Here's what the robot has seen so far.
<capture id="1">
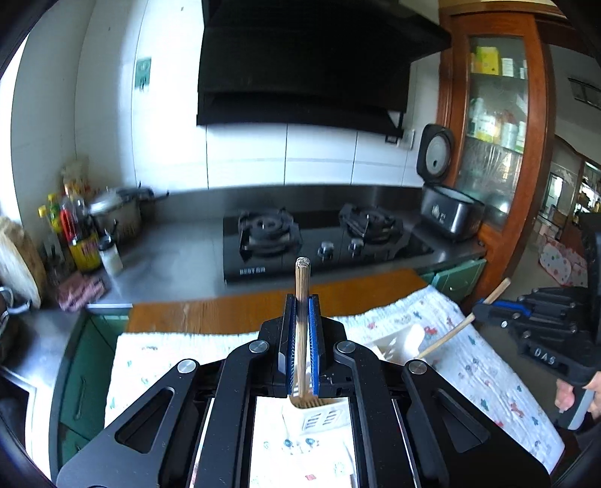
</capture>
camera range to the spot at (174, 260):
63.2cm
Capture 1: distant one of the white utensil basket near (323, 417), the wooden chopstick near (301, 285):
The white utensil basket
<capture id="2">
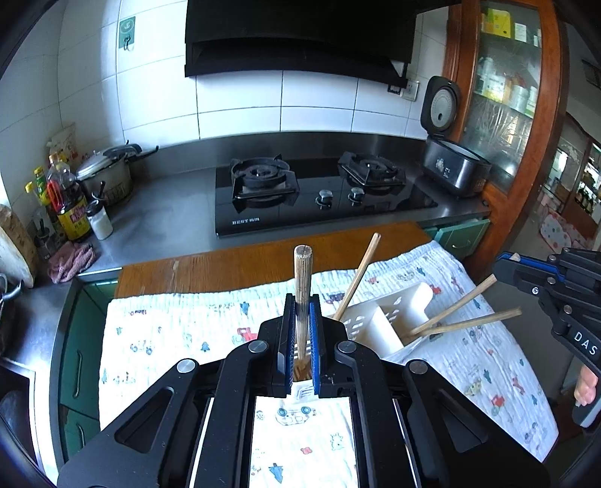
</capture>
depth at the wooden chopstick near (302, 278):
11.0cm
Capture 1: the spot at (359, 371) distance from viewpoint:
6.6cm
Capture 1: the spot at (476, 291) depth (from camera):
92.0cm
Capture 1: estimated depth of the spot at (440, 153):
95.4cm
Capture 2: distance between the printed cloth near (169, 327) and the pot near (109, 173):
59.9cm
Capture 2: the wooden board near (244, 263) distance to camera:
46.2cm
